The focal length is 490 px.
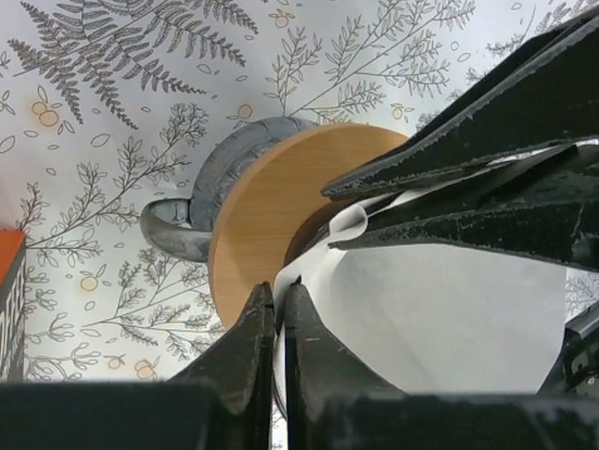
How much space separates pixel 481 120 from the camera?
4.02 inches

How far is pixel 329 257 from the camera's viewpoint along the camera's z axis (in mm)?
157

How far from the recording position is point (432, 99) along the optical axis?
0.344 m

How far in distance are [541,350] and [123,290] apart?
0.728ft

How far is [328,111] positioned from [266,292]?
19.9 centimetres

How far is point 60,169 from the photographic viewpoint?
25.9 centimetres

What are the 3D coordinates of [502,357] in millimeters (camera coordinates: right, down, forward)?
(72, 47, 175)

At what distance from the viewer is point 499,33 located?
1.158ft

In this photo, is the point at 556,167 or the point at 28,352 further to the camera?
the point at 28,352

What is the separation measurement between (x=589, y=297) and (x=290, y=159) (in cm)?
40.7

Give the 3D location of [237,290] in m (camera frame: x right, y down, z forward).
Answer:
(-0.025, 0.027, 0.199)

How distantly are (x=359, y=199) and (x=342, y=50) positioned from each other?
0.189 metres

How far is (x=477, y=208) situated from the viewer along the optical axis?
0.111 meters

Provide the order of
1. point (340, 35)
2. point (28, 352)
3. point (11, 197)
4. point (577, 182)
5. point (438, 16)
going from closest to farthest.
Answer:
1. point (577, 182)
2. point (11, 197)
3. point (28, 352)
4. point (340, 35)
5. point (438, 16)

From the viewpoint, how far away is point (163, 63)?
26.7 cm

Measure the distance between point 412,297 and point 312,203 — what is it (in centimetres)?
5.1

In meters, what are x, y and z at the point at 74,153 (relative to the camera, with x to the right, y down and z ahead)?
(-0.120, -0.038, 0.260)

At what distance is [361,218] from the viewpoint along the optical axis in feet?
0.472

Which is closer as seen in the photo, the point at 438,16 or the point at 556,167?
the point at 556,167

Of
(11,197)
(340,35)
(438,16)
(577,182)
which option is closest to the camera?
(577,182)

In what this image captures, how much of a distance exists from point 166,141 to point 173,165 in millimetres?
14

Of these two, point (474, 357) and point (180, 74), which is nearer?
point (474, 357)

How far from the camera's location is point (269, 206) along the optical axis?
191 millimetres
